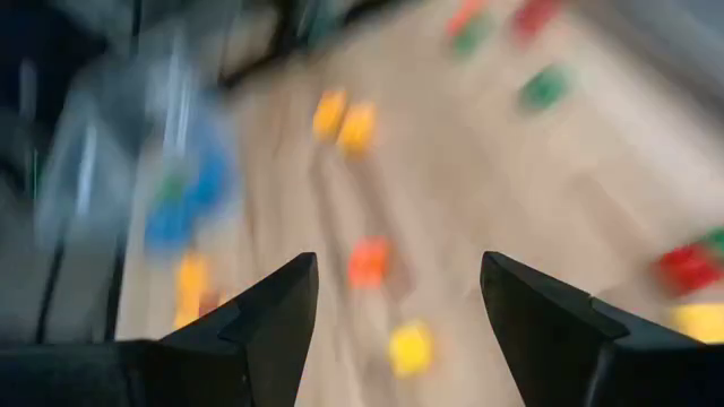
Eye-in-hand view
Operator: So which is further, the surface at (390,165) or the surface at (273,167)?
Robot: the surface at (273,167)
Operator: Give me the range from the camera to the surface at (279,291).
Robot: 7.9 cm
Operator: Which of the two, the surface at (413,388) or the surface at (556,70), is further from the camera?
Robot: the surface at (556,70)
Operator: How far off is the surface at (255,68) from whoever took this picture?
Robot: 65.9 cm
Operator: How far off is the surface at (273,167) from the surface at (279,291)?
Robot: 47.3 cm
Operator: Compute the depth of the surface at (273,326) in camera coordinates.
Robot: 6.9 cm
